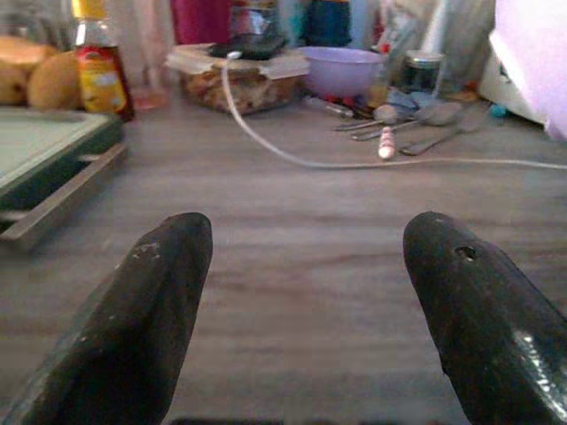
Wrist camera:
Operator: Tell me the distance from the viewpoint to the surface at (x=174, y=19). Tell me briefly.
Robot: In this image, the depth of the surface at (x=174, y=19) is roughly 0.513 meters.
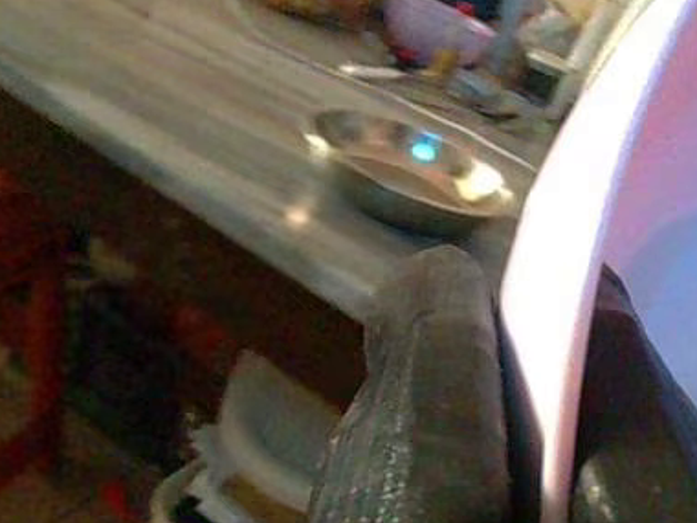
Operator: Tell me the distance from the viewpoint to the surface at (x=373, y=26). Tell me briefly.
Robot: In this image, the depth of the surface at (x=373, y=26) is roughly 0.859 meters.
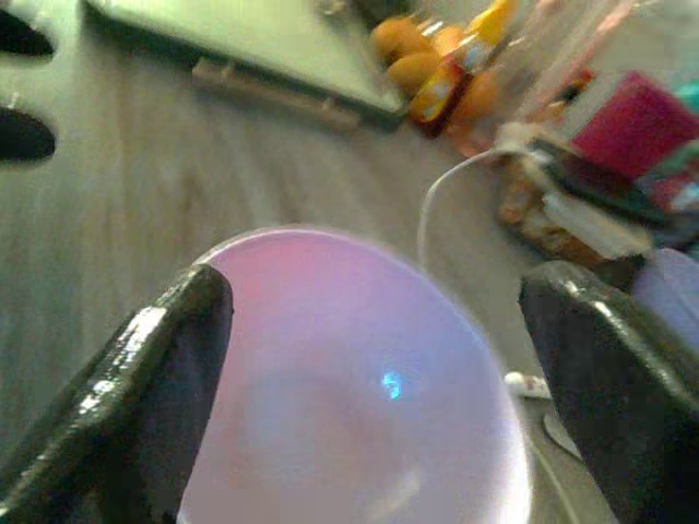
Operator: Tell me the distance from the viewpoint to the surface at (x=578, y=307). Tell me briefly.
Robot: In this image, the depth of the surface at (x=578, y=307) is roughly 0.079 meters.
